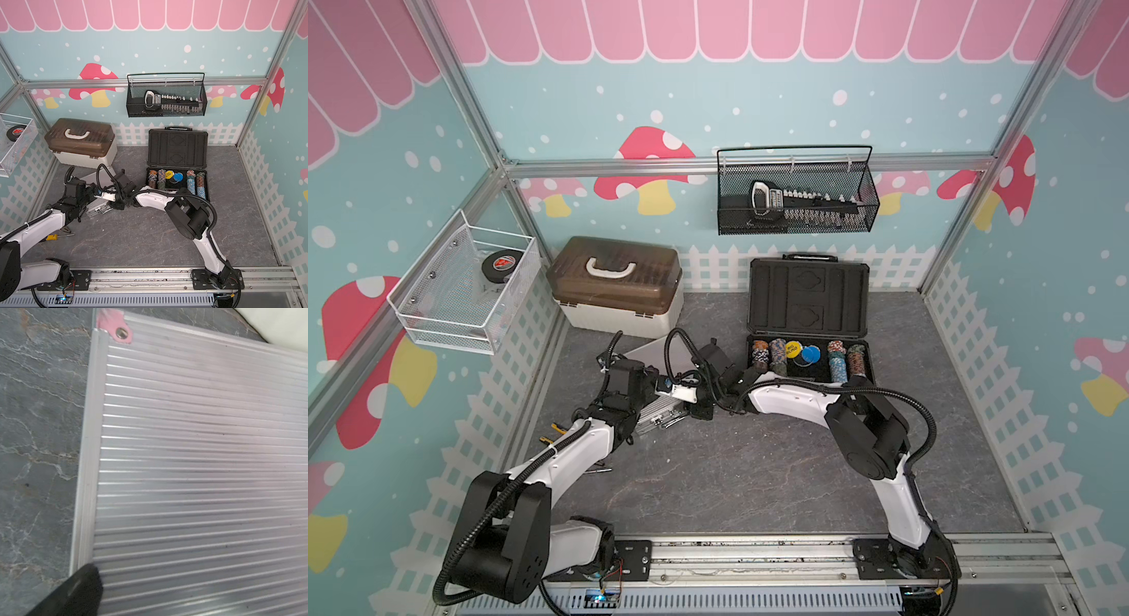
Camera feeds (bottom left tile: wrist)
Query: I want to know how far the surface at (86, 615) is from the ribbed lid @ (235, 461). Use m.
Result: 0.116 m.
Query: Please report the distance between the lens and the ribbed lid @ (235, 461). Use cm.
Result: 16.8 cm.
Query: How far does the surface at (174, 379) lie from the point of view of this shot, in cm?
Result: 18.8 cm.
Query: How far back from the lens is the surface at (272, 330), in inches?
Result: 7.8 in.
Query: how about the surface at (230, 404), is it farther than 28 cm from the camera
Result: No.
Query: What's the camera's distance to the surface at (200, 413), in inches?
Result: 7.1 in.
